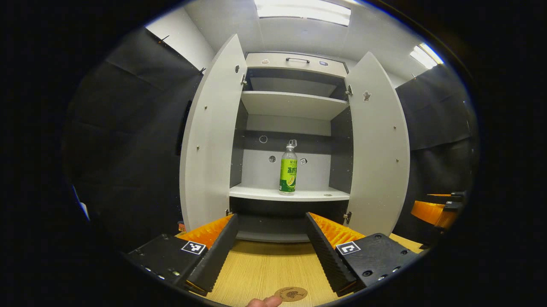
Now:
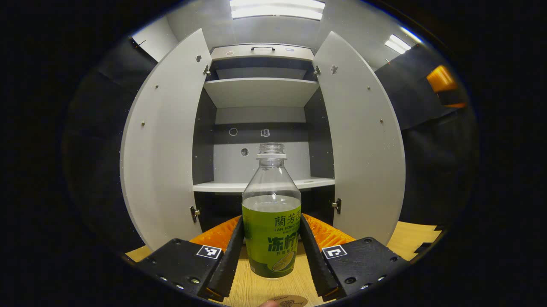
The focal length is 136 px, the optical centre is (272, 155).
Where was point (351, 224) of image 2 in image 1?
hidden
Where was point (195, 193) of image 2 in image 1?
[230, 198]
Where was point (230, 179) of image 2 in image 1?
[257, 185]
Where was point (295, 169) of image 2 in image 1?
[316, 180]
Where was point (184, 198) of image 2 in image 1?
[222, 201]
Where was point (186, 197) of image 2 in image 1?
[223, 201]
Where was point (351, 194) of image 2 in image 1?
[360, 208]
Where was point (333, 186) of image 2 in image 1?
[347, 201]
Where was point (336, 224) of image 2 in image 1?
hidden
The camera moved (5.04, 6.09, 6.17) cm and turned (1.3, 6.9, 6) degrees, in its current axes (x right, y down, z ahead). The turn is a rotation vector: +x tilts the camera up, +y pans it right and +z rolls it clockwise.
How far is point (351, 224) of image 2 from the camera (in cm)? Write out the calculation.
Match in image 1: hidden, so can't triangulate
Depth by eye ≈ 29.5 cm
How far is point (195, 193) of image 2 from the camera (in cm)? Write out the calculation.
Match in image 1: (230, 198)
Lens distortion: too large to triangulate
Depth by eye ≈ 34.8 cm
